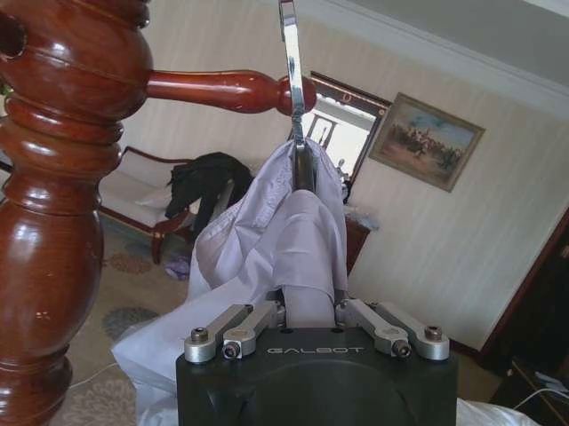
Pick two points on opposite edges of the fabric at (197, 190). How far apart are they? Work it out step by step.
Actual span: about 69.4 cm
Edges: (166, 216), (236, 159)
Span in the image = sqrt((236 - 166)^2 + (216 - 159)^2) = 90 px
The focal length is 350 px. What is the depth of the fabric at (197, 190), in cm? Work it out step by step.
Distance = focal length * actual span / span in the image = 350 * 69.4 / 90 = 269.9 cm
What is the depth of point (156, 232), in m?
2.745
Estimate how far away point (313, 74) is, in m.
3.042
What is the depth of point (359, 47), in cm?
301.6
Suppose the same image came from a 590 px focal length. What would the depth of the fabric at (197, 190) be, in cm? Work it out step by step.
Distance = focal length * actual span / span in the image = 590 * 69.4 / 90 = 455.0 cm
